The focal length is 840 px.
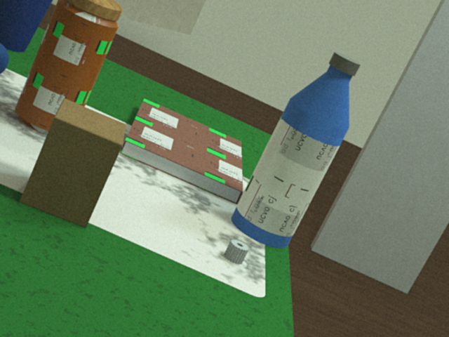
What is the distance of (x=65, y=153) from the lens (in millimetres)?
709

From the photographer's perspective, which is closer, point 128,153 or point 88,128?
point 88,128

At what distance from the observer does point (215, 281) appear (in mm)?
751

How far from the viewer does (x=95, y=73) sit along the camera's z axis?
896 millimetres

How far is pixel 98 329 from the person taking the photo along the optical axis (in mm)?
591

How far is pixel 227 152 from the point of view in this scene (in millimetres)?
1087

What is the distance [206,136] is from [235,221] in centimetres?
23.4

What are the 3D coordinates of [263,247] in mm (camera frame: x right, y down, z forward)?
(41, 82, 881)

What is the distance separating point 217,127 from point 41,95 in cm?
41.2

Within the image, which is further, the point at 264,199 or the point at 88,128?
the point at 264,199

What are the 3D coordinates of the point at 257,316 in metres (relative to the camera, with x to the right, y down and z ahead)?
(0.028, 0.127, 0.723)

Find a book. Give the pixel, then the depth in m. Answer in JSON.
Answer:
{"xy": [186, 151], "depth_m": 1.012}

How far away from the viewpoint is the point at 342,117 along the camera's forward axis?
0.859 meters

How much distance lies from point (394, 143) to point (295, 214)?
2.299 metres

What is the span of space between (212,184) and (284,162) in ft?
0.414

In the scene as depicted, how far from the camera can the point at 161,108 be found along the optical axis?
1141mm

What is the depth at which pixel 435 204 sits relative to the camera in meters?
3.172

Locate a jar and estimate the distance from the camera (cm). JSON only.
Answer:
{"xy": [67, 59], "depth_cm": 87.1}

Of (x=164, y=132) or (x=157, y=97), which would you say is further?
(x=157, y=97)
